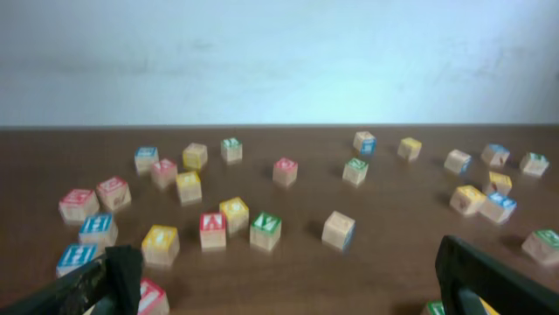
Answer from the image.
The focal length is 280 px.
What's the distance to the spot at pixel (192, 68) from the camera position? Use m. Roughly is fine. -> 0.57 metres
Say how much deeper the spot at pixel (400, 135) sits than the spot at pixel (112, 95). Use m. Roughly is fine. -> 0.09 metres
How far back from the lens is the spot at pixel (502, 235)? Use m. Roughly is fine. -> 0.41 metres
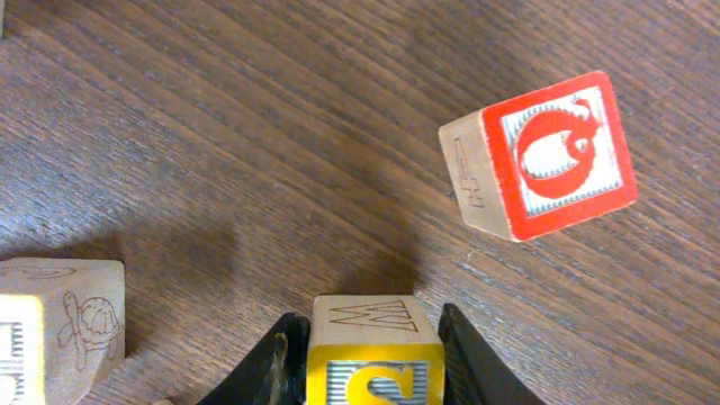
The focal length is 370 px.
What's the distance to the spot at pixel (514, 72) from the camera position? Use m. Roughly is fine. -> 0.11 metres
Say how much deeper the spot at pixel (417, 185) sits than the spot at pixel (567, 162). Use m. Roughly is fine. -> 0.03 metres
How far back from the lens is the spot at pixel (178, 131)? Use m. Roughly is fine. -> 0.10 metres
